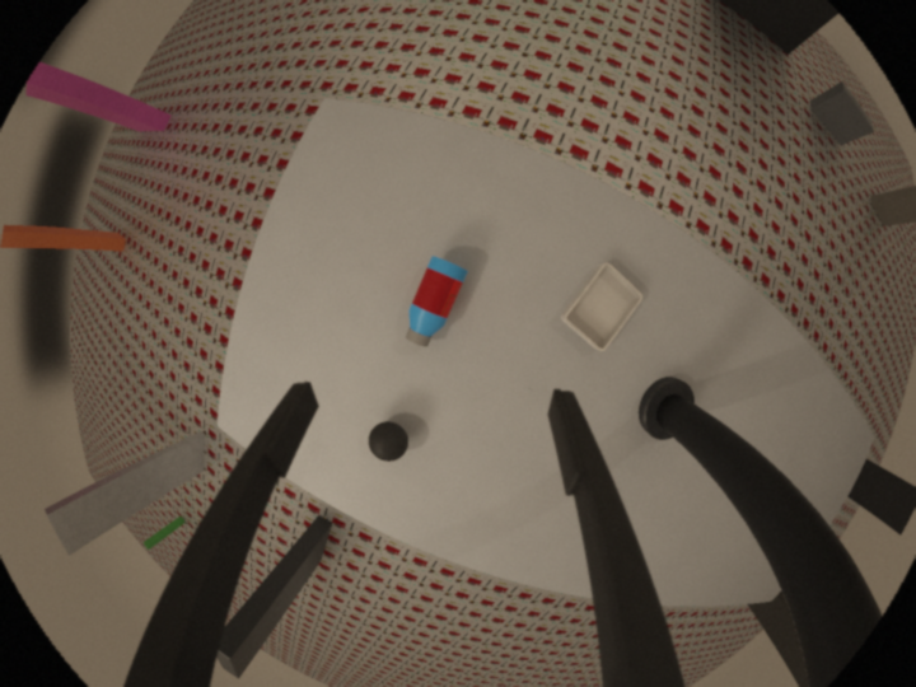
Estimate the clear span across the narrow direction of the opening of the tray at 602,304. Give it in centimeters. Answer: 6.2 cm
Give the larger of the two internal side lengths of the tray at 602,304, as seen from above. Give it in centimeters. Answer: 8.6 cm
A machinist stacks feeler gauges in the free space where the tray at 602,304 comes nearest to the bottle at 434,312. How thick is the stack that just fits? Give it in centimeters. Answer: 12.7 cm
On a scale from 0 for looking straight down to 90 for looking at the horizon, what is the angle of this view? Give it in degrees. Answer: 10 deg
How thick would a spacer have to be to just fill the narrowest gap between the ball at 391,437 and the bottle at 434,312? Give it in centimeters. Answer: 11.3 cm
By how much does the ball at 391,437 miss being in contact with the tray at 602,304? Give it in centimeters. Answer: 24.8 cm
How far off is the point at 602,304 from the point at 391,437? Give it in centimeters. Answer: 31.6 cm
